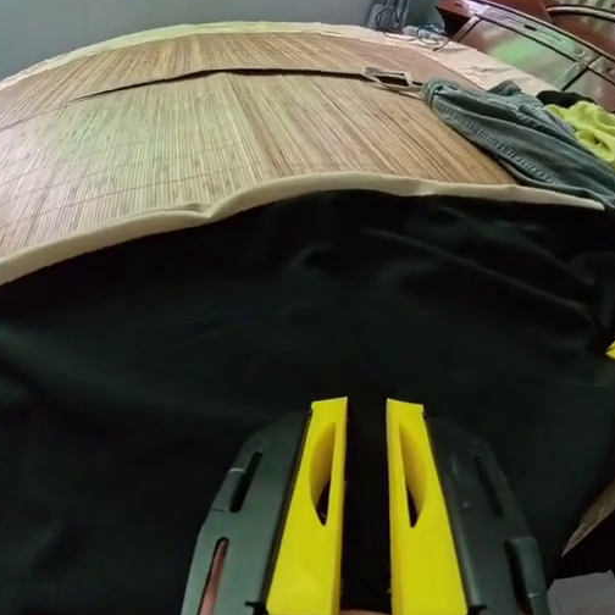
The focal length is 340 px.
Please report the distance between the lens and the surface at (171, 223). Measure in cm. 24.3
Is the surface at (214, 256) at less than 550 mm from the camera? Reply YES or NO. YES.
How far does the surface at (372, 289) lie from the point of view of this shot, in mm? 225
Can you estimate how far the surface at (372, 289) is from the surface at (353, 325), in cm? 3.2
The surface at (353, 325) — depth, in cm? 20.7
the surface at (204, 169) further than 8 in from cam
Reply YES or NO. YES.
